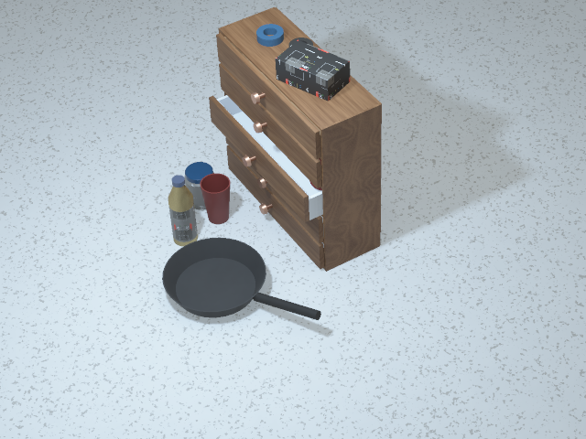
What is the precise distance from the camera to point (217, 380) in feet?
9.792

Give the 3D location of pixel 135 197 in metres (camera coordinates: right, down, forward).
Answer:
(-0.392, -0.056, 3.427)

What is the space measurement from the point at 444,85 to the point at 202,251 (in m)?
0.890

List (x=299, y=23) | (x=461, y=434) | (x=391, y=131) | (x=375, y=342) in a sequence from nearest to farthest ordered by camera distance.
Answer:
(x=461, y=434) → (x=375, y=342) → (x=391, y=131) → (x=299, y=23)

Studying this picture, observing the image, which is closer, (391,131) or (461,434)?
(461,434)

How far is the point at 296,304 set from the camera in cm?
305.3

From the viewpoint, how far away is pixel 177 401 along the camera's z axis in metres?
2.946

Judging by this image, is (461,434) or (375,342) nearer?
(461,434)

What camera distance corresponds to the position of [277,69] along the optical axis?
3.027 metres

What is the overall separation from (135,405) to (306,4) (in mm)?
1531

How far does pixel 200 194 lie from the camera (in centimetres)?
334.0

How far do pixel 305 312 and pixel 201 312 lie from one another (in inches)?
9.33

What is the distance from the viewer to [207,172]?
3329 millimetres

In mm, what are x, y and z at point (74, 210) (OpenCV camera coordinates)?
(-541, -22, 3398)

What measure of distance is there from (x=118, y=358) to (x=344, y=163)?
66.2 cm

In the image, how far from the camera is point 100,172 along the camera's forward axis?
3.500 metres

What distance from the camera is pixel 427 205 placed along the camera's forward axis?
336.5cm
